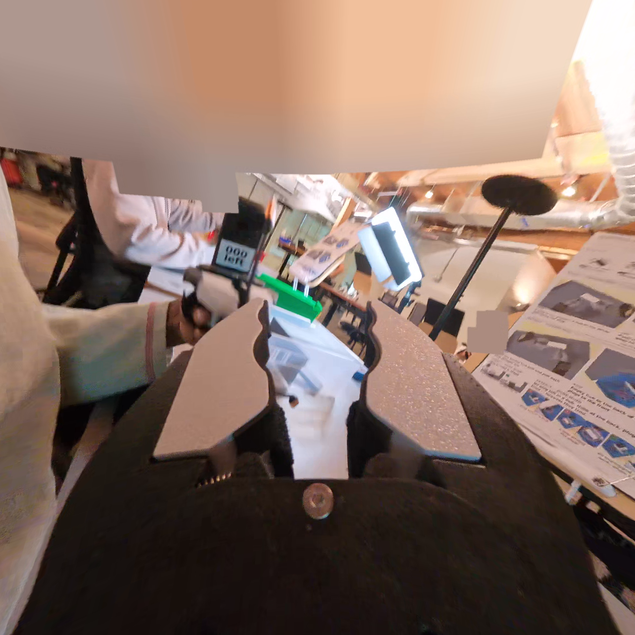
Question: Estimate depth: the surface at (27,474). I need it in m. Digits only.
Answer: 0.16

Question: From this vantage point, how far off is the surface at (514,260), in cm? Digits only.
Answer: 457

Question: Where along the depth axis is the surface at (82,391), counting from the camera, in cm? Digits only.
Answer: 28

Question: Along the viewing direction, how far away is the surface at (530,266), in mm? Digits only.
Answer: 4422

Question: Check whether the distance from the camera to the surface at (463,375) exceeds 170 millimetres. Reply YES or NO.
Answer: NO.

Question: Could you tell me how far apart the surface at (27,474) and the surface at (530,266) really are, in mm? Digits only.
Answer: 5726

